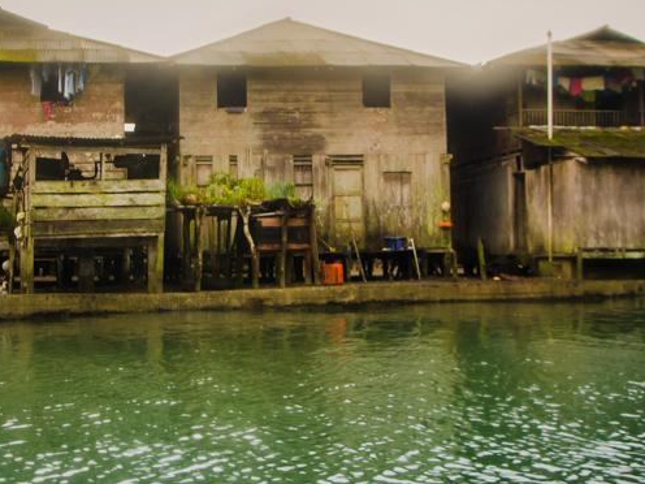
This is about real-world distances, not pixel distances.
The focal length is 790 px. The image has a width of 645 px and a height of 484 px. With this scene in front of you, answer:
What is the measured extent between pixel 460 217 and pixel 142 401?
19864 mm

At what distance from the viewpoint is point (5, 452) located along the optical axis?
6.98 metres

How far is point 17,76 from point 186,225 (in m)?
6.19

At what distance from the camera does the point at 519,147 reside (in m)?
23.8

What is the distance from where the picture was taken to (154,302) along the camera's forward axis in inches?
665

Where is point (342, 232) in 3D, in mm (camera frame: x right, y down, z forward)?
(526, -283, 22007)

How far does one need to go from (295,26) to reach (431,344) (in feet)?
46.9

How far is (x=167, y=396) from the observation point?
9.26 meters

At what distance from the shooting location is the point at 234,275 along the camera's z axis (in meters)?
20.9

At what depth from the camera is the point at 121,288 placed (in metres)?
18.6

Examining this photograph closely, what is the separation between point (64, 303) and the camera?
53.3 feet

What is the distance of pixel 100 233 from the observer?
17.0 m

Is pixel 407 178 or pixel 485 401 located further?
pixel 407 178

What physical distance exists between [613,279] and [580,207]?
2614 mm

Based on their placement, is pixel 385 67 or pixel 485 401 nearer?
pixel 485 401

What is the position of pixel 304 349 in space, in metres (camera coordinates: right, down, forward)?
(-0.30, 1.68, 12.64)

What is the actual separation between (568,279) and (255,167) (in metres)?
8.65

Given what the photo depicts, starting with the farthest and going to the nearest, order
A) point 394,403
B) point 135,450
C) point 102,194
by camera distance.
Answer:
point 102,194
point 394,403
point 135,450

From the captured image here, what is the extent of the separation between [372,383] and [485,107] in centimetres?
1788

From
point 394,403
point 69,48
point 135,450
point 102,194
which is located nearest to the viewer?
point 135,450

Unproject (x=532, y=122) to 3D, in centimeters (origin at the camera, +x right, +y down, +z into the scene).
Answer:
(629, -363, 2463)

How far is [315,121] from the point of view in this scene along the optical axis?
875 inches
